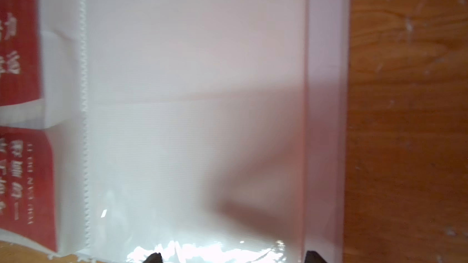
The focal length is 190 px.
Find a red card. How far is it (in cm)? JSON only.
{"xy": [17, 197], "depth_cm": 16.0}
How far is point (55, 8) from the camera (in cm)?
15.2
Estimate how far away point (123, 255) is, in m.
0.156
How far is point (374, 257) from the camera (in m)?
0.105
